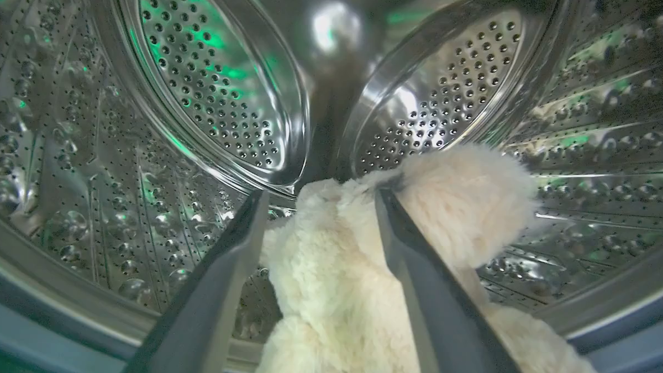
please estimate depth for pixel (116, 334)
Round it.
5 inches from the camera.
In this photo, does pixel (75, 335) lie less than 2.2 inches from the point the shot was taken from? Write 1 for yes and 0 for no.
0
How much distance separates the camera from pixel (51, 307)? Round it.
About 4 inches from the camera.
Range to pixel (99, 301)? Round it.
About 5 inches.
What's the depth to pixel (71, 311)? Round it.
I'd estimate 5 inches.
